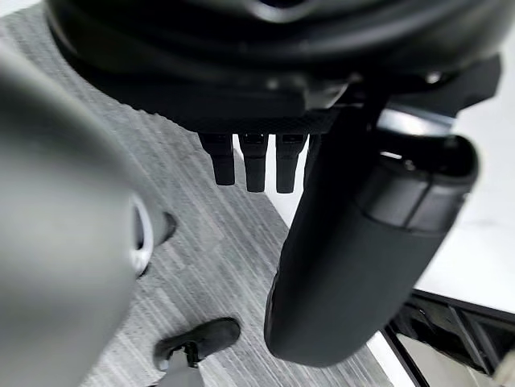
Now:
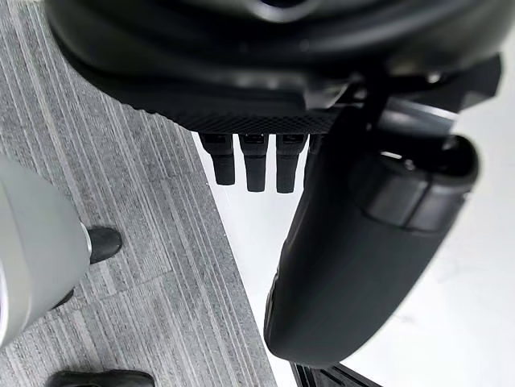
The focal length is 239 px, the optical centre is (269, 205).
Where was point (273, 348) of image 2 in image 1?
on the gripper
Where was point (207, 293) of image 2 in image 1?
[263, 251]
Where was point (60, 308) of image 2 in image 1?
[144, 287]
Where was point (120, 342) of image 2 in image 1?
[201, 306]
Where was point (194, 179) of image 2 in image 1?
hidden
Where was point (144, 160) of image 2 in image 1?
[168, 141]
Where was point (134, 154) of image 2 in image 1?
[158, 137]
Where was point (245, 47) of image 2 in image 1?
on the gripper
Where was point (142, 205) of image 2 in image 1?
[180, 184]
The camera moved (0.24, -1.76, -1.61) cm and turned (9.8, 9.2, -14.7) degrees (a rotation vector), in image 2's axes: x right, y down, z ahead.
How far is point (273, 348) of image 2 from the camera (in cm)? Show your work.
Match in image 1: it moves with the camera, so can't triangulate
Depth by eye ≈ 7.1 cm
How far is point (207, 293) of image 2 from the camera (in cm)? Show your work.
Match in image 1: (263, 251)
Lens distortion: small
Without the rotation = (263, 251) rotated by (-9.8, -9.2, 14.7) degrees = (205, 288)
Shift in y = 288 − 293 = -5 px, too small to triangulate
Depth by eye ≈ 58.6 cm
